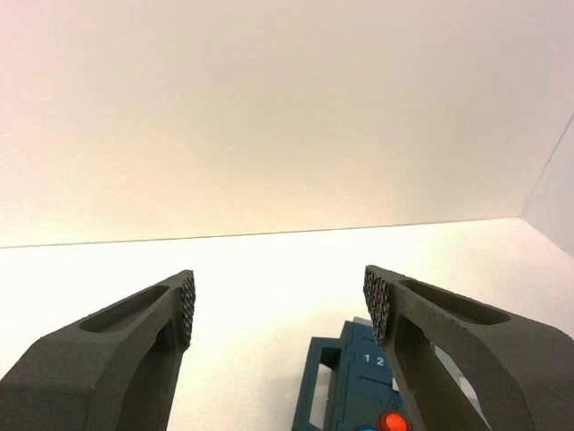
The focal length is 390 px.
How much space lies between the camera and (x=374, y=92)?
25.92 inches

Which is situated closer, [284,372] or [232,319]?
[284,372]

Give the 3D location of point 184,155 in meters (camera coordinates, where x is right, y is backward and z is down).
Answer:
(-0.169, -0.626, -0.098)

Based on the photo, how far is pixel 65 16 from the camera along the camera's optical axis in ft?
1.546

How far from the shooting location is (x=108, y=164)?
1.957 ft

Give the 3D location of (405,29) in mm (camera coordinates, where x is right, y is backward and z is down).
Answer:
(180, -611, -286)

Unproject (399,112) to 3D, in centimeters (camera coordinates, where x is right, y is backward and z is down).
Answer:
(19.4, -69.5, -17.9)

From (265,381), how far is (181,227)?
328mm

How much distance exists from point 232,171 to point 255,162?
0.137 ft

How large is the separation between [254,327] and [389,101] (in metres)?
0.434

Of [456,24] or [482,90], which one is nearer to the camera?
[456,24]

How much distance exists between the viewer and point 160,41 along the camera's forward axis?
52.0cm

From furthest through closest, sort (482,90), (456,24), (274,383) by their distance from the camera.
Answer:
(482,90), (456,24), (274,383)

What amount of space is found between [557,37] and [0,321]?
3.227ft

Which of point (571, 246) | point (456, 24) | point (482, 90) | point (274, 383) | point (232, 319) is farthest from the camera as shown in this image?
point (571, 246)

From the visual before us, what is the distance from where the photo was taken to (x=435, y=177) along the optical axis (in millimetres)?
807

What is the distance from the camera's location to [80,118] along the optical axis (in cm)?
54.6

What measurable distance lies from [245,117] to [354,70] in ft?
0.617

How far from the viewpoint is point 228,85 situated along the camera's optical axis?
58.1cm

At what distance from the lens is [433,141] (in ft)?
2.470

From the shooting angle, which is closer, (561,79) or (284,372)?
(284,372)

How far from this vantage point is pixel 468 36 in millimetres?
649

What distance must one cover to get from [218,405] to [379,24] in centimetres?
57.6
